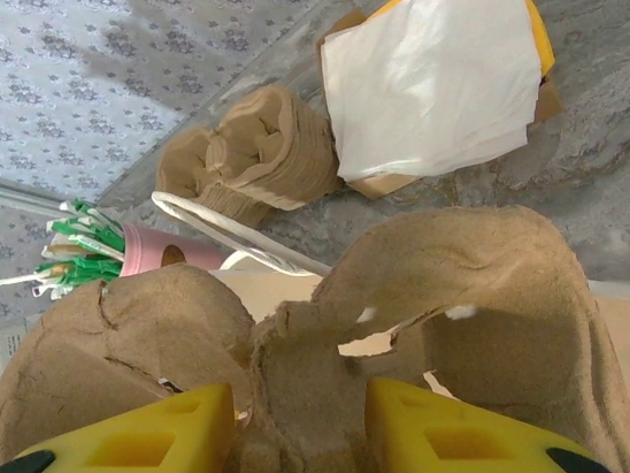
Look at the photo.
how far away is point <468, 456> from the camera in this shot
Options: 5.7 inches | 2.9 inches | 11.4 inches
2.9 inches

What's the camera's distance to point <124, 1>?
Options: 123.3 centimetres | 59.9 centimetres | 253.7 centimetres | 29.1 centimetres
59.9 centimetres

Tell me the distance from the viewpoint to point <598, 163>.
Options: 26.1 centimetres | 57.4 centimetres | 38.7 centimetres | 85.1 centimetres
38.7 centimetres

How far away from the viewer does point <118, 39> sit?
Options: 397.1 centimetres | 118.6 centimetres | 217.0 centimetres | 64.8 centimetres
64.8 centimetres

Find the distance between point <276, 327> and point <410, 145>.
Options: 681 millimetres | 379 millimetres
379 millimetres

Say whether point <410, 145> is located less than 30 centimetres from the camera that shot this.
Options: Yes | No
No

